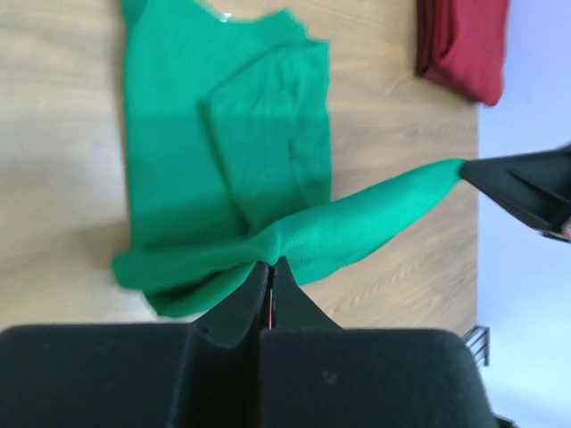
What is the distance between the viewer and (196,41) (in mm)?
283

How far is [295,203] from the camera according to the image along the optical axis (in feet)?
1.182

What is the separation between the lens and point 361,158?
44.7cm

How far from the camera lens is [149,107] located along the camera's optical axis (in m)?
0.263

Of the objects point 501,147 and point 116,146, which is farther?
point 501,147

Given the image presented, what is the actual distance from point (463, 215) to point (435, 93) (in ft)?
0.795

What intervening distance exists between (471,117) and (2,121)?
0.704 metres

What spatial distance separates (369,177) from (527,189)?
205 millimetres

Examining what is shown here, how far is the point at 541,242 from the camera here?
0.651m

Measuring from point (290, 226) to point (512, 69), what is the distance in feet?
2.285

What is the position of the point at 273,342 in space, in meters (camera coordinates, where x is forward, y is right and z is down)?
(0.033, -0.001, 0.012)

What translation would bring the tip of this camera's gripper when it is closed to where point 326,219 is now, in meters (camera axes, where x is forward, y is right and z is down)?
(0.017, 0.025, -0.018)

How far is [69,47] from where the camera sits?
9.10 inches

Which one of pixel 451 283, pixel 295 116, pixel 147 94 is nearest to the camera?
pixel 147 94

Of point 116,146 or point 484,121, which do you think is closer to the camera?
point 116,146

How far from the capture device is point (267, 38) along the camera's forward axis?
32.9 cm

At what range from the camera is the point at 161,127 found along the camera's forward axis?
0.887ft

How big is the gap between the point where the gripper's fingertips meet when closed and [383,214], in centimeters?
7.8

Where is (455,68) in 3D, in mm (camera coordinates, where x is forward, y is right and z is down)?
(495, 240, -215)

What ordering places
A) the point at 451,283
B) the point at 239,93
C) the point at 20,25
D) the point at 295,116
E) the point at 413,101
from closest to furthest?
1. the point at 20,25
2. the point at 239,93
3. the point at 295,116
4. the point at 413,101
5. the point at 451,283

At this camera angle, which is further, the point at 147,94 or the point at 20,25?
the point at 147,94

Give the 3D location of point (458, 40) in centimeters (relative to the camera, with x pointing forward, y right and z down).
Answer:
(46.4, 22.8, -23.9)

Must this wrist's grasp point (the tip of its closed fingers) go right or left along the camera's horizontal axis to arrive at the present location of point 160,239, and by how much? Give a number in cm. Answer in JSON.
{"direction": "left", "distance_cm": 9.5}

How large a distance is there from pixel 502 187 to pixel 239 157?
0.223 m

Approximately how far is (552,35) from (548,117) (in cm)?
13.6

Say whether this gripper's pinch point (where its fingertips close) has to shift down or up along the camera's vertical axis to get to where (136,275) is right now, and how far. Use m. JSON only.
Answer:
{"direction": "down", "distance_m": 0.022}

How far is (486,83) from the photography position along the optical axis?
562 millimetres
